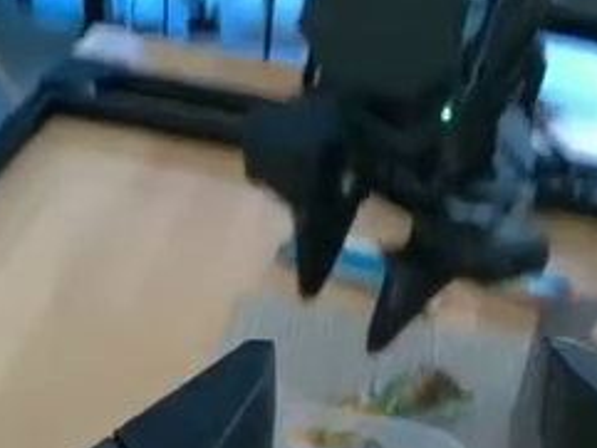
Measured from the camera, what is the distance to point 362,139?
347 millimetres

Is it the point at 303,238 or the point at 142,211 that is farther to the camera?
the point at 142,211

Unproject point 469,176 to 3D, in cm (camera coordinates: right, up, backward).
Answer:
(7.6, 2.1, -35.4)

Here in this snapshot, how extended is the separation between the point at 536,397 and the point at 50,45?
2435 mm

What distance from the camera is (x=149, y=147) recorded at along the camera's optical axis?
0.70 meters

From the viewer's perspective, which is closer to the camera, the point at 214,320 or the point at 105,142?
the point at 214,320

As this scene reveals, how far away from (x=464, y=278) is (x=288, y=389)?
0.598 feet

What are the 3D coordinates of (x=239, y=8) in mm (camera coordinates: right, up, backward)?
(-207, 759, -2845)

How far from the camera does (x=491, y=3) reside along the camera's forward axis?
30.8 centimetres

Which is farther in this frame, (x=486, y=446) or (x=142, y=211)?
(x=142, y=211)

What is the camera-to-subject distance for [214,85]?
756 mm

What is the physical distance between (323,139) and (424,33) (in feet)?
0.24

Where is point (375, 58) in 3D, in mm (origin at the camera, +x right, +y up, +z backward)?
(29, 61, -298)

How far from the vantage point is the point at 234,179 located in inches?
26.44

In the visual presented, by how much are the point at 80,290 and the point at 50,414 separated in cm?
10.6

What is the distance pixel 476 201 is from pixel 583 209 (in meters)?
0.36

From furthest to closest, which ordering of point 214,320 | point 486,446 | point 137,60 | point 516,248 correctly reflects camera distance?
point 137,60
point 214,320
point 486,446
point 516,248

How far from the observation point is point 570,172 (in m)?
0.69

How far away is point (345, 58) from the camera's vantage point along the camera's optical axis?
0.30 m

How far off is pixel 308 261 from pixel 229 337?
115 mm

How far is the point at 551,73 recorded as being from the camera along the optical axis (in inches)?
34.37

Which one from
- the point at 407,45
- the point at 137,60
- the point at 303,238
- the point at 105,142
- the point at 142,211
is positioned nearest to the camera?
the point at 407,45

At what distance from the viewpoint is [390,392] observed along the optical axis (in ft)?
1.67
